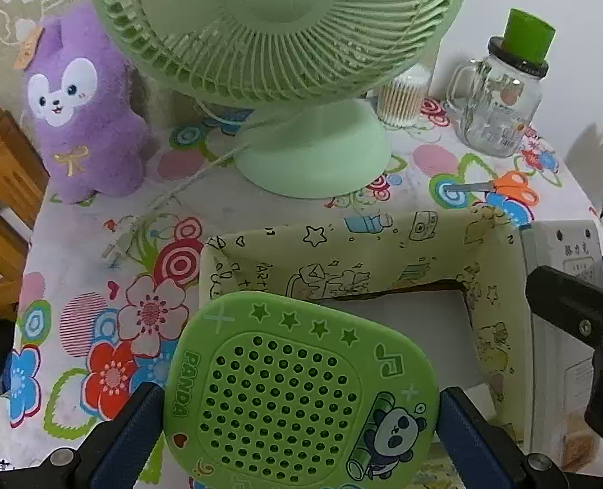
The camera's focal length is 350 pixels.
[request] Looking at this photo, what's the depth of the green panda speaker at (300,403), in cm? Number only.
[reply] 9.8
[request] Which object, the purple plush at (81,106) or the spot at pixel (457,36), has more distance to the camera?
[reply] spot at pixel (457,36)
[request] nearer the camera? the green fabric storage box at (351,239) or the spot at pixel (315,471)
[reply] spot at pixel (315,471)
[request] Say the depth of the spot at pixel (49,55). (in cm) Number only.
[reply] 24.1
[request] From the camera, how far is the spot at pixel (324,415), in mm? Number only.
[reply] 97
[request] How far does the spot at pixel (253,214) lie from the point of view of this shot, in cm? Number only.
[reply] 32.9
